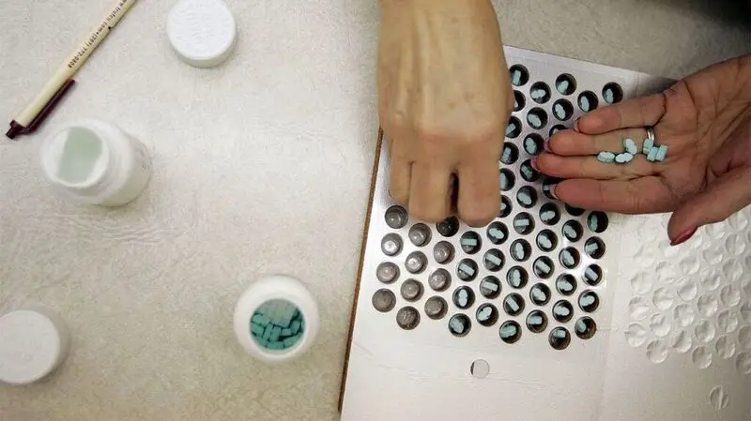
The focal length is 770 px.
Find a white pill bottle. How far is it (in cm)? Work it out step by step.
Location: (96, 163)
Edge pixels: (40, 151), (150, 176)
Apparent span = √((150 − 40)² + (176 − 151)²) = 113 px
Actual span ≈ 6.2 cm
Distance = focal length × actual span / apparent span = 770 × 6.2 / 113 = 42.2 cm
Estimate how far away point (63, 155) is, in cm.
41.6
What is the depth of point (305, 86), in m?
0.486
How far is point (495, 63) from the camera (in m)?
0.392
